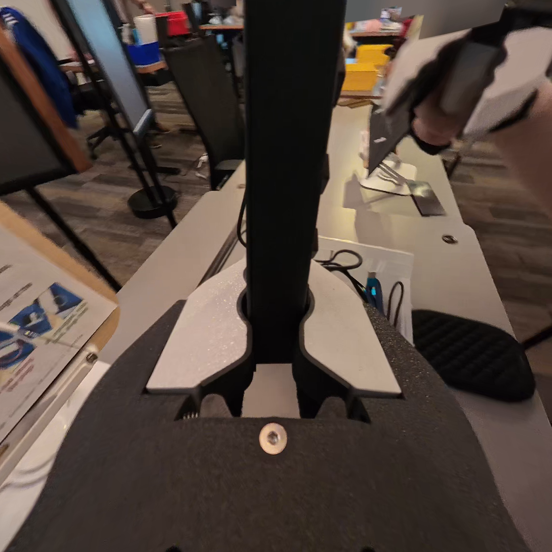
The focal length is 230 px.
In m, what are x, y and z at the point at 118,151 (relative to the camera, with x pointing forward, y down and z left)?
(2.673, -1.435, 1.813)

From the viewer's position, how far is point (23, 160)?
0.570 metres

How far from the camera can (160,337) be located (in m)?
0.077

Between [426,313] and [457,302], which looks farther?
[457,302]

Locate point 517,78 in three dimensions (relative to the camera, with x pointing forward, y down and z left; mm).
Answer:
(134, -114, -140)

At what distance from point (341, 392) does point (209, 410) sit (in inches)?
1.38

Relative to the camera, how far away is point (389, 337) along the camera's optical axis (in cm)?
7.9

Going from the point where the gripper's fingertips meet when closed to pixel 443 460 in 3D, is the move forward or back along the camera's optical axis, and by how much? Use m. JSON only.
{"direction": "back", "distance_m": 0.094}

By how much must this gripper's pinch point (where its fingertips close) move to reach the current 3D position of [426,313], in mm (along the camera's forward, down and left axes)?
(272, 76, -271)

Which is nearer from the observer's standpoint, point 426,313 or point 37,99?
point 426,313

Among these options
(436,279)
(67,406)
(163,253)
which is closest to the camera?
(67,406)

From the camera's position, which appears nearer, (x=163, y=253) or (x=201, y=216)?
(x=163, y=253)

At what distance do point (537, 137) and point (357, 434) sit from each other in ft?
1.123

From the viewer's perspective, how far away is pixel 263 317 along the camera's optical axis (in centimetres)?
8.5

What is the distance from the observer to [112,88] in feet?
1.867

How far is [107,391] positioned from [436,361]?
1.426 ft

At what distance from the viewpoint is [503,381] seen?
1.121ft

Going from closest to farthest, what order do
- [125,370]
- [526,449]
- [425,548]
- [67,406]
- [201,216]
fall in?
[425,548] → [125,370] → [526,449] → [67,406] → [201,216]

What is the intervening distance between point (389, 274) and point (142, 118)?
83.6cm

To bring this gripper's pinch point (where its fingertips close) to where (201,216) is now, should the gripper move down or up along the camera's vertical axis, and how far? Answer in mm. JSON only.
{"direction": "up", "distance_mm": 159}

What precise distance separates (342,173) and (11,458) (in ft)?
3.171

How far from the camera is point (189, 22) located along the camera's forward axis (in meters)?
3.275

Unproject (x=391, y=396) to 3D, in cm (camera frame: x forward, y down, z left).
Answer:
(6.2, 3.2, -3.1)

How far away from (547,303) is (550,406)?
1.246 m

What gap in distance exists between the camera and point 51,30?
3.349 m

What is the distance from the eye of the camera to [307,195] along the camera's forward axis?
6.2 cm

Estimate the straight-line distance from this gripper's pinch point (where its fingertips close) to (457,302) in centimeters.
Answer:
47.5
